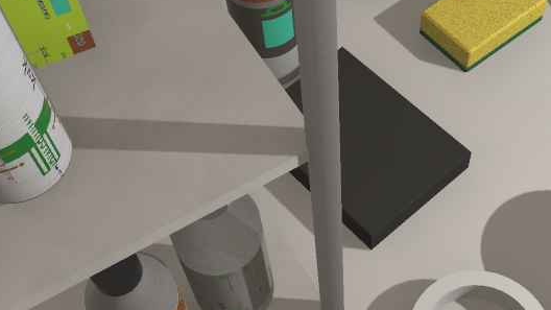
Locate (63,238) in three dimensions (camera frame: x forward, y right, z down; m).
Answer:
(0.398, -0.101, 0.040)

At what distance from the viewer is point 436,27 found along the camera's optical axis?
0.72 meters

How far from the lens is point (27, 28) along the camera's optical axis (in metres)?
0.43

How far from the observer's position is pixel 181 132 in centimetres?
42.5

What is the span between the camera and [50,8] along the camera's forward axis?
425mm

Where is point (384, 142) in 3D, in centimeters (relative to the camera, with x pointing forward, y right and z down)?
(66.6, 8.7, -1.0)

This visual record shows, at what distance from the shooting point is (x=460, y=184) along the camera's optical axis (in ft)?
2.19

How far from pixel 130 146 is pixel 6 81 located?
89 millimetres

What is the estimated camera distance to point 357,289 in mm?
628

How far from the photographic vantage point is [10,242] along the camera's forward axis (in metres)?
0.40

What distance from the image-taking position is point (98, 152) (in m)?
0.42

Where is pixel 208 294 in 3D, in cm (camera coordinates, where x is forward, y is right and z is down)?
(56.6, -4.6, 9.5)

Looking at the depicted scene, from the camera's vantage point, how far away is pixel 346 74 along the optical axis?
70.4cm
